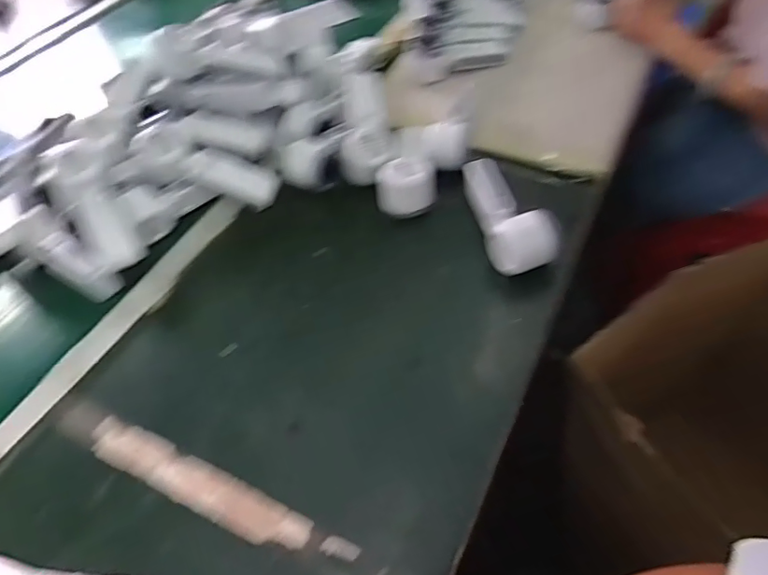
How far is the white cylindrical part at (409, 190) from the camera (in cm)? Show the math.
Edges: (404, 156), (404, 218)
Physical size ≈ 7.6 cm
Apparent size = 218 - 156 = 62 px
Focal length ≈ 530 px
Distance = focal length · physical size / apparent size = 530 · 7.6 / 62 = 65.0 cm
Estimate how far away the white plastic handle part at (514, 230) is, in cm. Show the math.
Edges: (486, 158), (527, 271)
Physical size ≈ 13.6 cm
Apparent size = √((527 - 486)² + (271 - 158)²) = 120 px
Distance = focal length · physical size / apparent size = 530 · 13.6 / 120 = 60.1 cm
